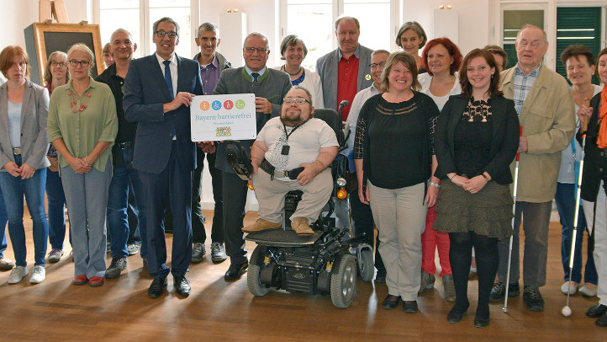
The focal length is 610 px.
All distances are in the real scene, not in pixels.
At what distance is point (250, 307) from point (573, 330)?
190cm

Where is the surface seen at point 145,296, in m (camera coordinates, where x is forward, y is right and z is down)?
(4.06, -1.06, 0.84)

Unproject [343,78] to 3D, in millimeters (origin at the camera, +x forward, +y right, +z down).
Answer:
(4785, 315, -728)

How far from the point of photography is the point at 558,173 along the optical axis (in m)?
3.89

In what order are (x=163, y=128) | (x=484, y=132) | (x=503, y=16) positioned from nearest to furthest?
1. (x=484, y=132)
2. (x=163, y=128)
3. (x=503, y=16)

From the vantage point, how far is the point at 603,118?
3522 mm

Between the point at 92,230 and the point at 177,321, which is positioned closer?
the point at 177,321

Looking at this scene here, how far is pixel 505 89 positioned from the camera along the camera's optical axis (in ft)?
12.3

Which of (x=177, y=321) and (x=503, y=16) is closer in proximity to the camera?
(x=177, y=321)

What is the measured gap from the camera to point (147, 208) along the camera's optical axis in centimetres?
401

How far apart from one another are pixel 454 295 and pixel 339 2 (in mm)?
5010

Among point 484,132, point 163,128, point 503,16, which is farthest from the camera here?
point 503,16

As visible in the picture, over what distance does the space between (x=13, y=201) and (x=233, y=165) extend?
1840mm

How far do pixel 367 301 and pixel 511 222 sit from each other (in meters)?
1.06

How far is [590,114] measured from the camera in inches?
147

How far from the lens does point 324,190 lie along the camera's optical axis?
12.5 ft

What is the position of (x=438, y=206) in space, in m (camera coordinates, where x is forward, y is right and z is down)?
(3.52, 0.78, 0.21)

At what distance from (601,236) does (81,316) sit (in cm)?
318

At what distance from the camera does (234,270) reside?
4.44 metres

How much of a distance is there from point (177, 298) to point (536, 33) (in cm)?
282

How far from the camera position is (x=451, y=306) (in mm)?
3887

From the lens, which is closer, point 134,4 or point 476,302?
point 476,302

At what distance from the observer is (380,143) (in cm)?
362
